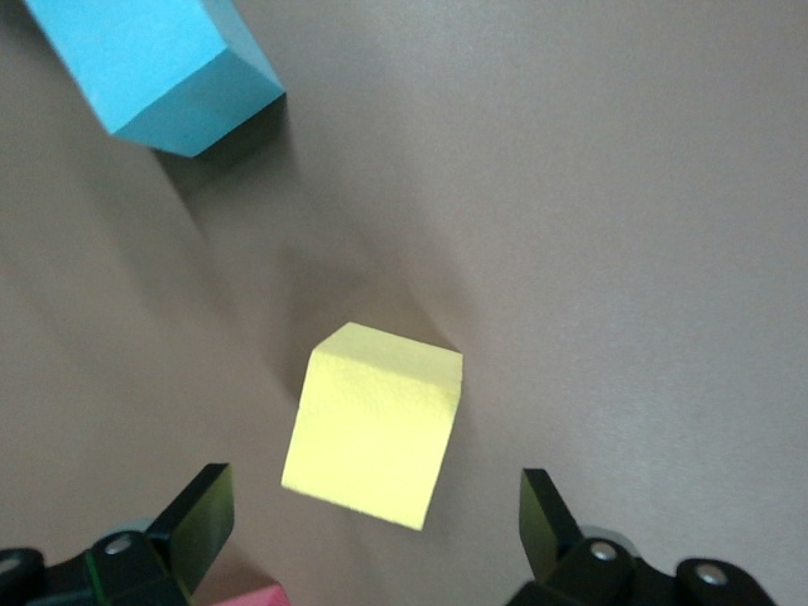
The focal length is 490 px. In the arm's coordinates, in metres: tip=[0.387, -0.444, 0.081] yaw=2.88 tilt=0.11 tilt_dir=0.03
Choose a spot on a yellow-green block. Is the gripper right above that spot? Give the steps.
Yellow-green block: at (380, 398)
Going straight down, the gripper lands at: (387, 463)
Offset right in the picture ≈ -0.002 m
Offset up in the picture ≈ 0.025 m
Picture right, in the arm's axes = (cos(yaw), sin(yaw)) = (cos(2.88), sin(2.88)) = (-0.966, 0.259)
Picture up, in the arm's axes = (-sin(yaw), cos(yaw)) = (-0.259, -0.966)
Move = offset right · picture right + offset up · picture up = -0.002 · (-0.966, 0.259) + 0.025 · (-0.259, -0.966) = (-0.005, -0.025) m
Goal = tip + move = (0.387, -0.444) + (-0.005, -0.025) = (0.382, -0.469) m
Length of the move = √((-0.005)² + (-0.025)²) = 0.025 m
Lined up (within 0.02 m)? 0.025 ≥ 0.02, so no
